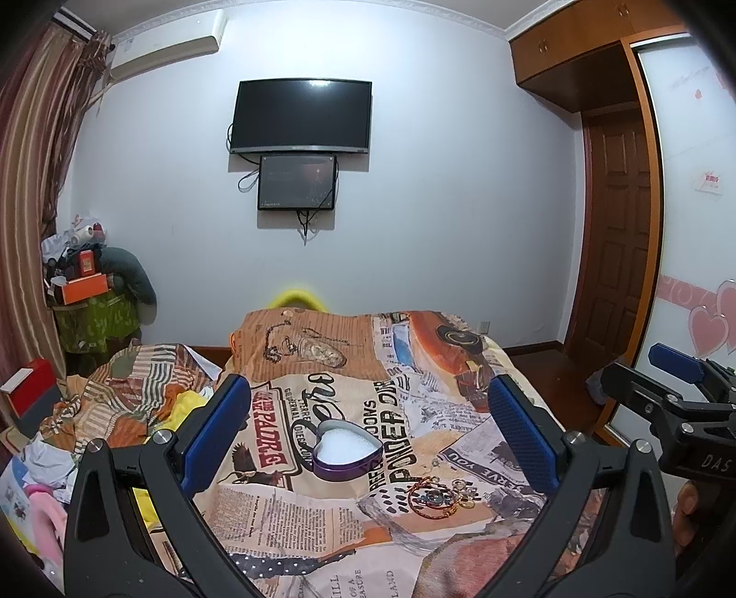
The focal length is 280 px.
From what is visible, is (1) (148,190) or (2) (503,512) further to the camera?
(1) (148,190)

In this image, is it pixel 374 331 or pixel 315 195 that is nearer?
pixel 374 331

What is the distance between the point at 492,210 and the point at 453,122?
61.2 cm

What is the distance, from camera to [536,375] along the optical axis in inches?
66.27

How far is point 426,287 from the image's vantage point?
65.95 inches

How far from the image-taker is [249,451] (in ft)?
1.07

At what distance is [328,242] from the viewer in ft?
4.90

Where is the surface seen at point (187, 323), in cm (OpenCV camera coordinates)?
(-108.9, 16.2, 144.1)

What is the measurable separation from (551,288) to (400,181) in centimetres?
145.0

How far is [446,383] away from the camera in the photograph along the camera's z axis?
2.122 feet

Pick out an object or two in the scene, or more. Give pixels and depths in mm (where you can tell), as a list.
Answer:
- smaller screen [297,182]: 1306 mm
- crumpled striped blanket [124,391]
- newsprint bedspread [285,511]: 238 mm
- heart-shaped box [347,453]: 350 mm
- television [301,115]: 1218 mm
- wooden door [617,239]

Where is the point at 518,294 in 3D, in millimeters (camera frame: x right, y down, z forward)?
(1074, -15, 1835)

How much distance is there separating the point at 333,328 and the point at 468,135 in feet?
4.74

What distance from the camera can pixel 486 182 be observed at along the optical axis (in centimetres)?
156.8

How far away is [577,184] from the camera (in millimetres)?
1689

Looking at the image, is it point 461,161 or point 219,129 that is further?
point 461,161

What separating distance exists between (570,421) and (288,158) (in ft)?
6.87

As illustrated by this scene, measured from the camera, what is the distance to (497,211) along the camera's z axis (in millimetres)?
1632
